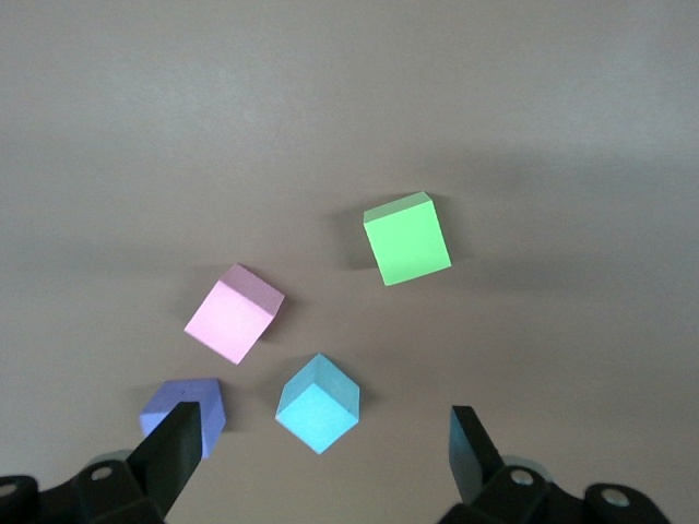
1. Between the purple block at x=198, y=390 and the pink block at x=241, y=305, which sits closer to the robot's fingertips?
The pink block
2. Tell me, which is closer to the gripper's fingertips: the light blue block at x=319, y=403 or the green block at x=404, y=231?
The green block
